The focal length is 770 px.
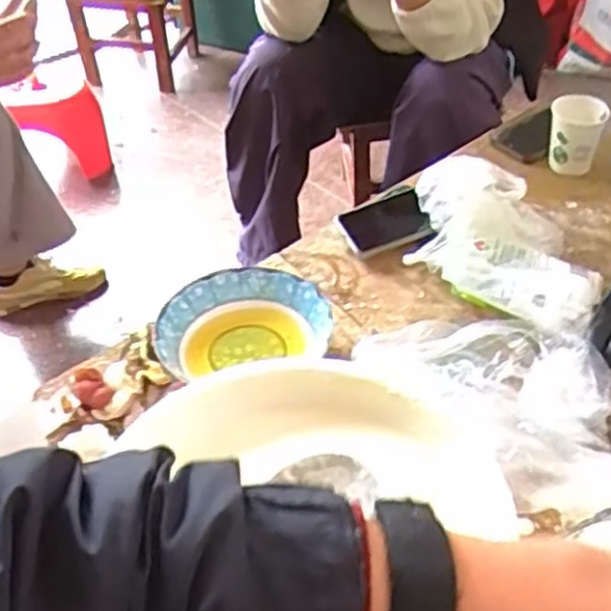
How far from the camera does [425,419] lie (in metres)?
0.625

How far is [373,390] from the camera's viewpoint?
62.2 cm

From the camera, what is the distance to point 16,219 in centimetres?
137.0

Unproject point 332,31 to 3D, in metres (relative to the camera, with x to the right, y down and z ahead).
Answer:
(0.046, -0.463, 1.298)

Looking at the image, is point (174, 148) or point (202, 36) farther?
point (202, 36)

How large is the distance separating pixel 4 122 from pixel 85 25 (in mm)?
1287

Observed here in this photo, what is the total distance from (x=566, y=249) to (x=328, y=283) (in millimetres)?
278

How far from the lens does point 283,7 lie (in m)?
1.179

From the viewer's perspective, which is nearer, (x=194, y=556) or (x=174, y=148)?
(x=194, y=556)

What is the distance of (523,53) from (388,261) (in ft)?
2.806

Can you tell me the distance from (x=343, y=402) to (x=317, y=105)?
2.709ft

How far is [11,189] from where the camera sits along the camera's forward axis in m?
1.310

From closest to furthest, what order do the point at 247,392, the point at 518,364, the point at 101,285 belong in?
the point at 247,392, the point at 518,364, the point at 101,285

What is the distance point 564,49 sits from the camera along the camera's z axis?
7.638ft

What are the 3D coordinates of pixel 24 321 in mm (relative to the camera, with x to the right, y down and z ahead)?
(-546, 32, 1514)

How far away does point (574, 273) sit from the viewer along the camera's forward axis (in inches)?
31.64

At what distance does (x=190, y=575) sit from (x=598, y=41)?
2.394 metres

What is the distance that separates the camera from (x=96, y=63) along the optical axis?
2.493 meters

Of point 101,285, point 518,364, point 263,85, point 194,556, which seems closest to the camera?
point 194,556

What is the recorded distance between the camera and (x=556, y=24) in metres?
2.307

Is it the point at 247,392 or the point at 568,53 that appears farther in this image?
the point at 568,53

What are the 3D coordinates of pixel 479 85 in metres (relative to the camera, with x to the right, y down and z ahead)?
(0.271, -0.343, 1.196)

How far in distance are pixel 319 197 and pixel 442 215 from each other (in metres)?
0.962
